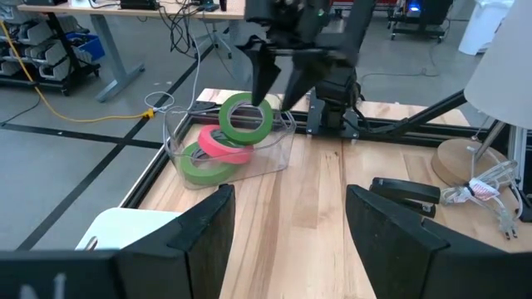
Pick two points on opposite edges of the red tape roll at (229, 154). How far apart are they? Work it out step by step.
True span ~ 11.9 cm
Edge pixels: (199, 132), (248, 161)
Apparent span = sqrt((248 - 199)**2 + (161 - 132)**2) = 57 px
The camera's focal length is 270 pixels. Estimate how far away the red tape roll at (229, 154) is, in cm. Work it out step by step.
Depth = focal length * true span / apparent span = 270 * 11.9 / 57 = 56.4 cm
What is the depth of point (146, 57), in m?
3.161
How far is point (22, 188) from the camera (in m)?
1.670
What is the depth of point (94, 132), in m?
2.093
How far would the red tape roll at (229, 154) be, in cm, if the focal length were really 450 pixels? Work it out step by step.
Depth = focal length * true span / apparent span = 450 * 11.9 / 57 = 93.9 cm
